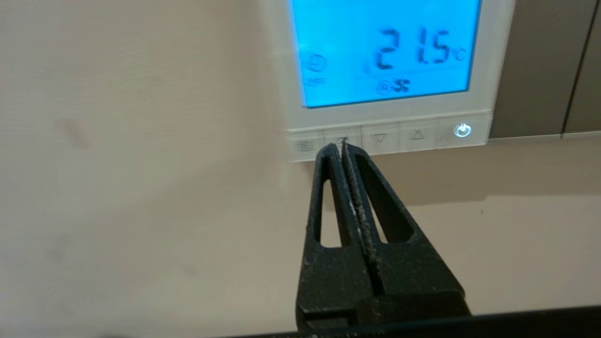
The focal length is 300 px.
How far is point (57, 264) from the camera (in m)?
0.199
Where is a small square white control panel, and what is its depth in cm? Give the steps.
Pixel: (389, 115)
Edges: (281, 80), (498, 80)
Size in pixels = 498 - 281 = 217 px
True size ≈ 8.0 cm
Distance = focal length · true size / size in pixels = 300 · 8.0 / 217 = 11.1 cm
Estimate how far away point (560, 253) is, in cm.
17.1
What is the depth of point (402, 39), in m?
0.105
